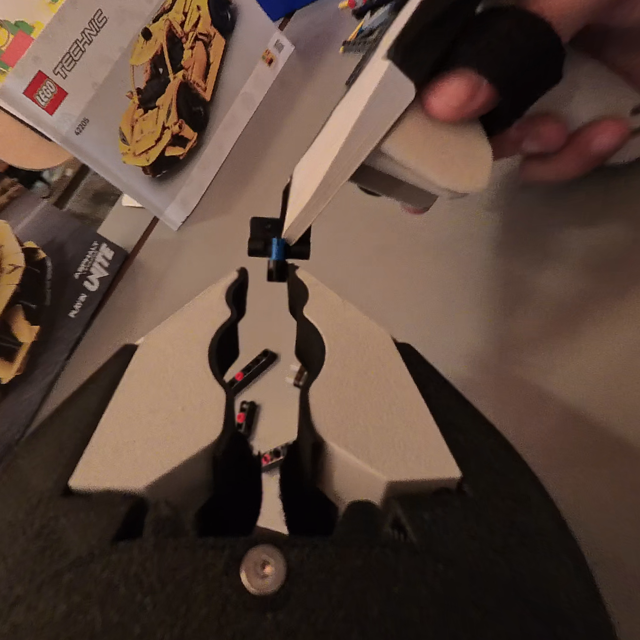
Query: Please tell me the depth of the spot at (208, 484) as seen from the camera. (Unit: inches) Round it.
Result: ~3 in.
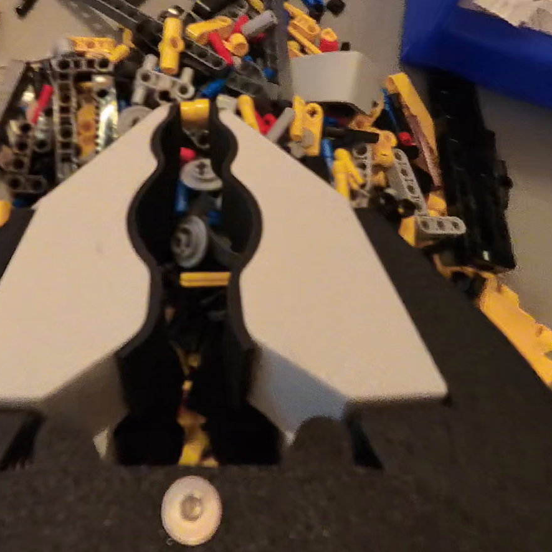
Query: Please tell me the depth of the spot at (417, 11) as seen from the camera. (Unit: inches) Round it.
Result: ~10 in.
